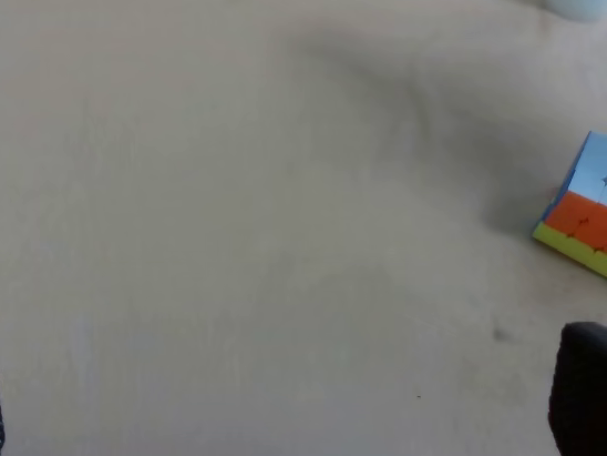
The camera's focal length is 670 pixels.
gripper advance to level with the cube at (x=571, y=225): 10.7 in.
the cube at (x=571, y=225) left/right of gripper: Right.
